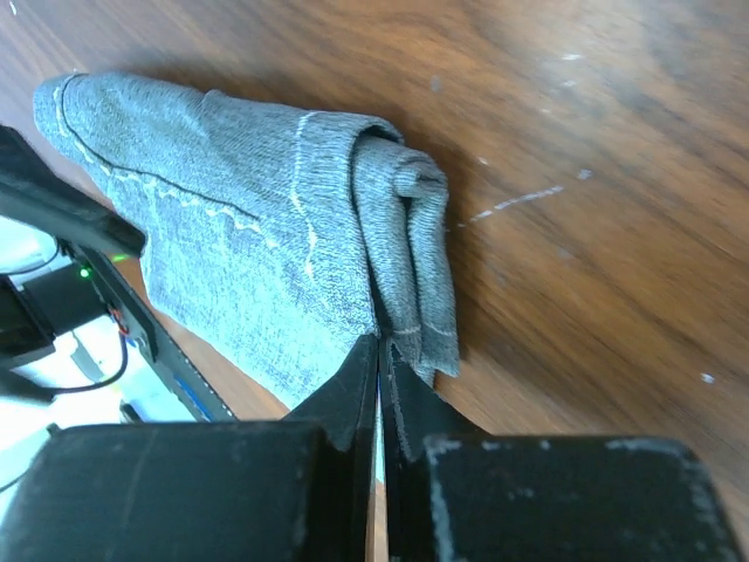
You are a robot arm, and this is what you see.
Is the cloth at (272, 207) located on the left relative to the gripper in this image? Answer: Yes.
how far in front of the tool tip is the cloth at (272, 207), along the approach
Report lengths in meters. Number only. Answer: 0.037
